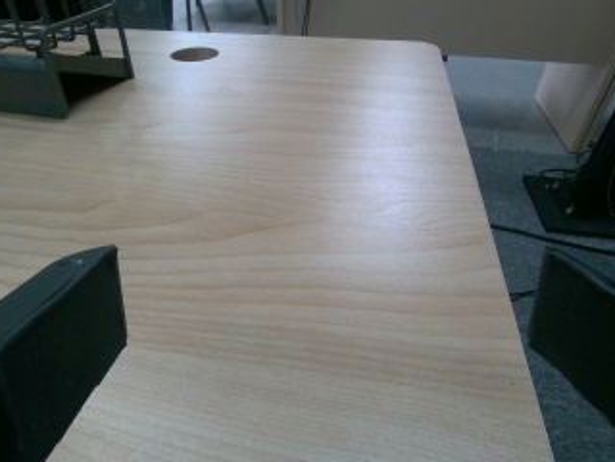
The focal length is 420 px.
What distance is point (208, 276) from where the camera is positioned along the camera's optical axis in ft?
0.59

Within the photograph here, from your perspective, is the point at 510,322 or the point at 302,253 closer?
the point at 510,322

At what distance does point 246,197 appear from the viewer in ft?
0.75

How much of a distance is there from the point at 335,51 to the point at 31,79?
0.28 m

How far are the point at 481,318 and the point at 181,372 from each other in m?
0.12

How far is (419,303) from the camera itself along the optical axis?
173 mm

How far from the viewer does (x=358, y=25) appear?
1.48m

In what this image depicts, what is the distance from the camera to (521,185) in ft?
4.70

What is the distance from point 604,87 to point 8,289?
5.910ft

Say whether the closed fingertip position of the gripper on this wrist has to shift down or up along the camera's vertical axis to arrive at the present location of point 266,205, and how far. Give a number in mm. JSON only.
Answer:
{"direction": "up", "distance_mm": 20}

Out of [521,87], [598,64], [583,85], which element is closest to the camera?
[598,64]

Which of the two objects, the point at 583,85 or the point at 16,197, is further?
the point at 583,85

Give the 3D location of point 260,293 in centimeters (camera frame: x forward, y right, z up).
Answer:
(17.5, -2.0, -2.6)

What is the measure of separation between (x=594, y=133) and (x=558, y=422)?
47.73 inches

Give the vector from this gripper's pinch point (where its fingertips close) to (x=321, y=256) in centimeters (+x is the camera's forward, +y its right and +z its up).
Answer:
(8.1, 0.2, -0.5)

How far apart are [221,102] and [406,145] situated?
14.9 cm

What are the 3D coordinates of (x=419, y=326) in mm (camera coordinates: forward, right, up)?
(164, 43, -37)

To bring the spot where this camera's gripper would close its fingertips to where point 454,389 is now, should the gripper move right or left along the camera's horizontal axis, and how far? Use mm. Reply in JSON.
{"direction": "right", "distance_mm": 45}

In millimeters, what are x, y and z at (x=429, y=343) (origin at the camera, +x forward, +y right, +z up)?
(158, 45, -42)

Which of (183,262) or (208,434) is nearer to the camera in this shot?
(208,434)

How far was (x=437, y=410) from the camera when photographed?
0.14m

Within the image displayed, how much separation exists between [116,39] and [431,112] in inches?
13.59

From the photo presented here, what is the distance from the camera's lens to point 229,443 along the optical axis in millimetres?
127

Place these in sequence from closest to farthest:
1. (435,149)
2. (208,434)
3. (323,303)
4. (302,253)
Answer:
(208,434)
(323,303)
(302,253)
(435,149)

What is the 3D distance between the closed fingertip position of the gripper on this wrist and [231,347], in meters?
0.06

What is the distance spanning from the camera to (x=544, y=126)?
1791mm

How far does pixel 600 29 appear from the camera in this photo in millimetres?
1391
